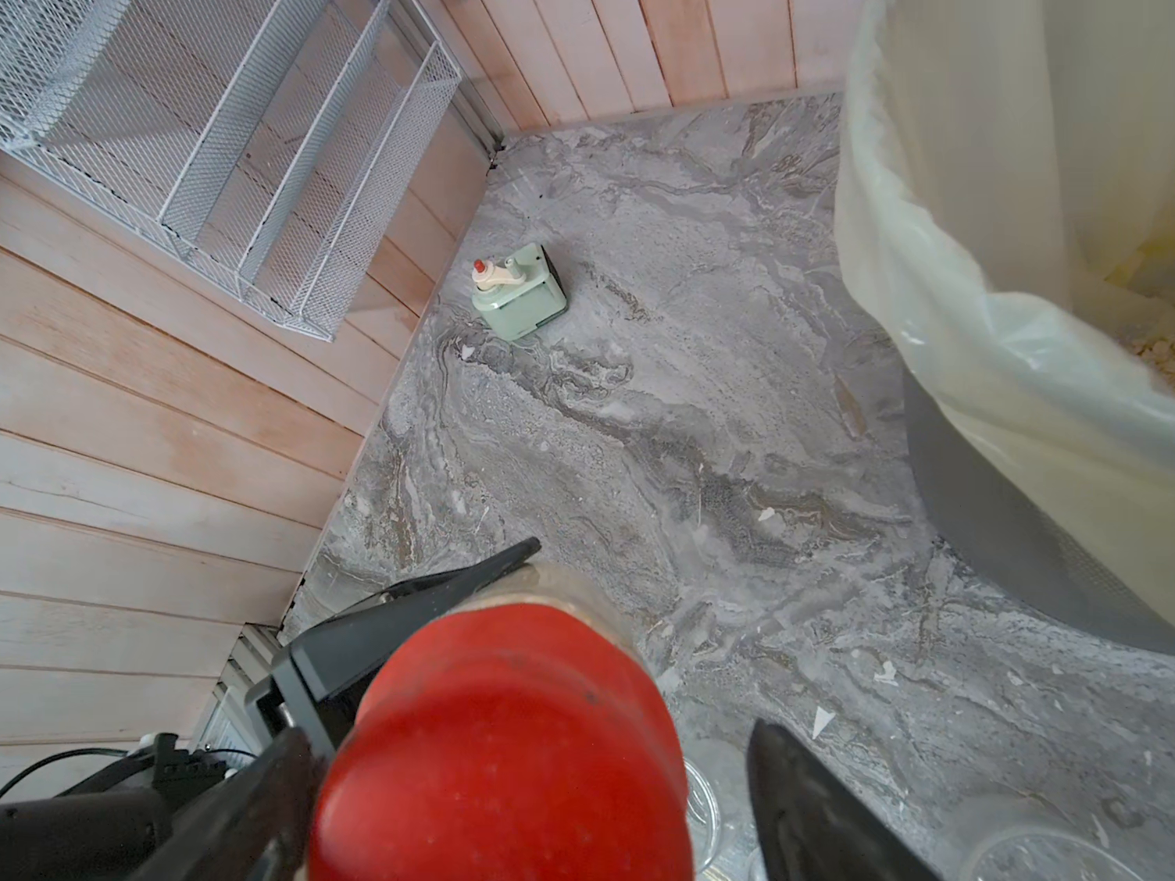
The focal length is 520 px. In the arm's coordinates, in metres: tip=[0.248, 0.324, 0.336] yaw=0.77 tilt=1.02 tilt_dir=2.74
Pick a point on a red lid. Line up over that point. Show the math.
Red lid: pixel (499, 777)
Spot straight below the gripper: (541, 757)
Error right in the picture: about 0.009 m, after correcting for the viewing angle (in raw pixels, the point is left of the landing spot)
Error up in the picture: about -0.001 m
Picture right, in the arm's axes = (cos(yaw), sin(yaw)) = (cos(0.77), sin(0.77)) = (0.718, 0.696)
Picture up, in the arm's axes = (-sin(yaw), cos(yaw)) = (-0.696, 0.718)
Move = error right * picture right + error up * picture up = 0.009 * (0.718, 0.696) + (-0.001) * (-0.696, 0.718) = (0.007, 0.006) m
Goal = tip + move = (0.248, 0.324) + (0.007, 0.006) = (0.255, 0.330) m
Length of the move = sqrt(0.007^2 + 0.006^2) = 0.009 m
Lined up to begin with (within 0.02 m)? 0.009 < 0.02, so yes
